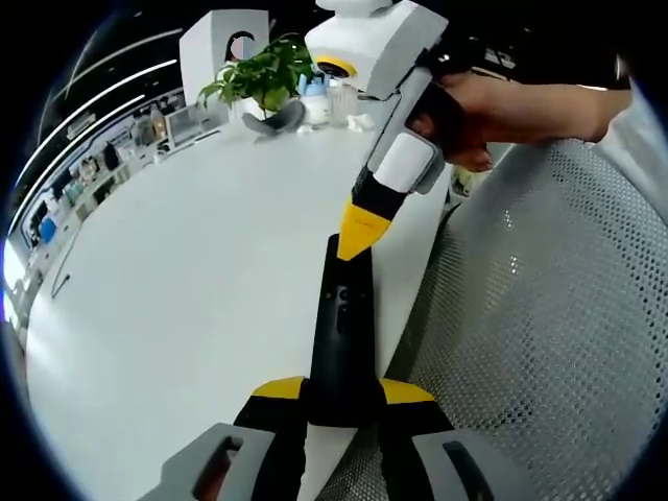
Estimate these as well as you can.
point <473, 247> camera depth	6.6 inches.
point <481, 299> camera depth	5.4 inches.
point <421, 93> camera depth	2.9 inches.
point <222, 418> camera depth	4.0 inches.
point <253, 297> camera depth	6.5 inches.
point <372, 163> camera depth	4.1 inches.
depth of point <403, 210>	9.4 inches.
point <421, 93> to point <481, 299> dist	5.3 inches.
